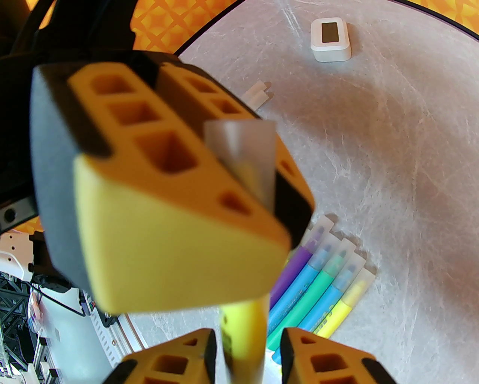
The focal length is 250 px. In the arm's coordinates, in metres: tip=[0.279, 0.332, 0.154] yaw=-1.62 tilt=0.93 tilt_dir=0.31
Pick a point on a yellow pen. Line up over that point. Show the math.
Yellow pen: pixel (365, 278)
Spot straight below the gripper: (247, 331)
Error right in the picture ≈ 0.052 m
Error up in the picture ≈ 0.025 m
Picture right, in the arm's axes = (cos(yaw), sin(yaw)) = (cos(-1.62), sin(-1.62)) = (-0.049, -0.999)
Picture up, in the arm's axes = (-sin(yaw), cos(yaw)) = (0.999, -0.049)
Move = error right · picture right + error up · picture up = 0.052 · (-0.049, -0.999) + 0.025 · (0.999, -0.049) = (0.022, -0.053) m
New position = tip + move = (0.279, 0.332) + (0.022, -0.053) = (0.301, 0.279) m
Distance to move = √(0.022² + (-0.053)²) = 0.057 m
Lined up before moving (within 0.02 m)? 0.057 ≥ 0.02, so no
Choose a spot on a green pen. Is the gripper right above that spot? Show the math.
Green pen: pixel (318, 287)
Spot straight below the gripper: (247, 331)
Error right in the picture ≈ 0.009 m
Error up in the picture ≈ 0.021 m
Picture right, in the arm's axes = (cos(yaw), sin(yaw)) = (cos(-1.62), sin(-1.62)) = (-0.049, -0.999)
Picture up, in the arm's axes = (-sin(yaw), cos(yaw)) = (0.999, -0.049)
Move = error right · picture right + error up · picture up = 0.009 · (-0.049, -0.999) + 0.021 · (0.999, -0.049) = (0.021, -0.010) m
New position = tip + move = (0.279, 0.332) + (0.021, -0.010) = (0.300, 0.322) m
Distance to move = √(0.021² + (-0.010)²) = 0.023 m
Lined up (within 0.02 m)? 0.023 ≥ 0.02, so no
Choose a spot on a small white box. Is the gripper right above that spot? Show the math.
Small white box: pixel (330, 38)
Spot straight below the gripper: (247, 331)
Error right in the picture ≈ 0.081 m
Error up in the picture ≈ 0.325 m
Picture right, in the arm's axes = (cos(yaw), sin(yaw)) = (cos(-1.62), sin(-1.62)) = (-0.049, -0.999)
Picture up, in the arm's axes = (-sin(yaw), cos(yaw)) = (0.999, -0.049)
Move = error right · picture right + error up · picture up = 0.081 · (-0.049, -0.999) + 0.325 · (0.999, -0.049) = (0.321, -0.097) m
New position = tip + move = (0.279, 0.332) + (0.321, -0.097) = (0.600, 0.235) m
Distance to move = √(0.321² + (-0.097)²) = 0.335 m
Lined up (within 0.02 m)? 0.335 ≥ 0.02, so no
